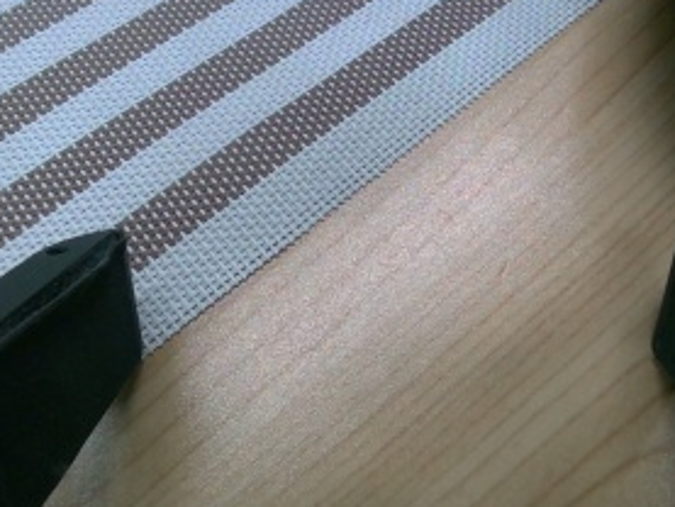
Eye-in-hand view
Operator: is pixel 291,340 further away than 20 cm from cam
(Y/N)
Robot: N
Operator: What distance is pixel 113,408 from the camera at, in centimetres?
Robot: 9.3 cm
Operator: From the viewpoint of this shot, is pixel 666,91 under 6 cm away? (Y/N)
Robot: N
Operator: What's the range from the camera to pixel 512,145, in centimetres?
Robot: 11.1 cm
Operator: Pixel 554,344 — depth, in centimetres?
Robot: 9.4 cm
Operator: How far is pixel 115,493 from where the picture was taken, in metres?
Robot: 0.088 m
